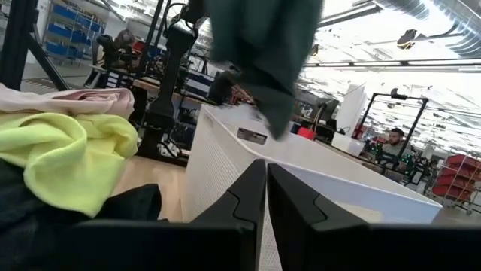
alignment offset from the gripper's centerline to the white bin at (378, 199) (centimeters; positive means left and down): -14.3, 10.6
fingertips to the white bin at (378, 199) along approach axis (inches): 5.1
